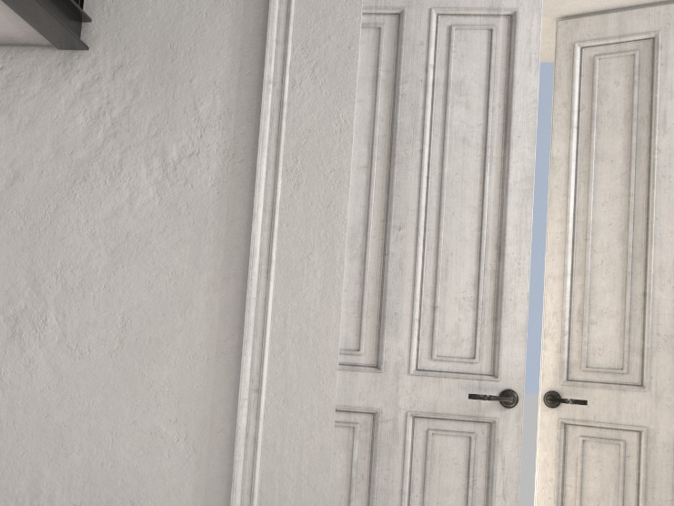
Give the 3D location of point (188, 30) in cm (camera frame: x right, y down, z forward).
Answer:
(-68, -102, 373)

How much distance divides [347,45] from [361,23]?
136mm

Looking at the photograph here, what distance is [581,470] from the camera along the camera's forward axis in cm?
362

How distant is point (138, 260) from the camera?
3.61 metres

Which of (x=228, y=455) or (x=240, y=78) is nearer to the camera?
(x=228, y=455)

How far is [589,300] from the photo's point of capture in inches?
147

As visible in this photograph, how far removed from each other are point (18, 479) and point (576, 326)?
8.59ft

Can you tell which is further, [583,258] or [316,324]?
[583,258]

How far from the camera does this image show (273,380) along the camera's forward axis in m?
3.47

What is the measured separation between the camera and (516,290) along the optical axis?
11.3 ft

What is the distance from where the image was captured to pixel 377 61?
12.0ft

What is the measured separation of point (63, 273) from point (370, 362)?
145cm

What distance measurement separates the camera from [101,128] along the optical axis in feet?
12.2

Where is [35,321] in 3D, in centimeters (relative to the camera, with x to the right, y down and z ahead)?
(-137, 31, 362)

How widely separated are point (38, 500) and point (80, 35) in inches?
84.1

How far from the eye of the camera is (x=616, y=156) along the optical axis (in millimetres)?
3767

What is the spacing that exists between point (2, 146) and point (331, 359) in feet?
6.04

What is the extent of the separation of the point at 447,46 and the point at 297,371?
158 centimetres

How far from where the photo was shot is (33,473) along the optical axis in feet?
11.6

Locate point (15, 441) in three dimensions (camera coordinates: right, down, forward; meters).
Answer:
(-1.44, 0.85, 3.55)
